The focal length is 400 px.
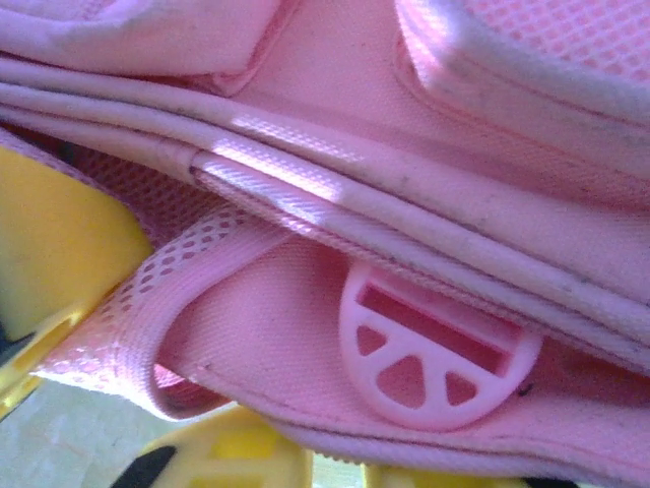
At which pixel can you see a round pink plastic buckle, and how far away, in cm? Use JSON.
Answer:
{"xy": [437, 356], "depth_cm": 6.4}

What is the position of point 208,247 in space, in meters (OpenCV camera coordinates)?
(-0.021, 0.001, 0.071)

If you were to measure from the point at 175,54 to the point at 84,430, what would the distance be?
0.521 ft

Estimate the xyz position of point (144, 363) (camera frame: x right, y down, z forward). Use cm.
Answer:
(-2.9, 1.9, 6.2)

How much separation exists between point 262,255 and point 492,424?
0.156 feet

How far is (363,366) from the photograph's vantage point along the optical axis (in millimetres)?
65

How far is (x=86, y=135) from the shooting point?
0.077m

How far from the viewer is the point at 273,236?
0.074 metres

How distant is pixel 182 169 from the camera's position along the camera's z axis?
72 mm

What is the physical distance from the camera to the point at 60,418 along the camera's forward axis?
16.5 centimetres

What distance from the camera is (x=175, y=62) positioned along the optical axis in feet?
0.242

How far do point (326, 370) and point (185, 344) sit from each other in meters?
0.024

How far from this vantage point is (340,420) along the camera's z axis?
2.45 inches

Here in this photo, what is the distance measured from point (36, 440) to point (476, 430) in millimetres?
188

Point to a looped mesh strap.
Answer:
[193, 275]

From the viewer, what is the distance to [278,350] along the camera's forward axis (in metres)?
0.068
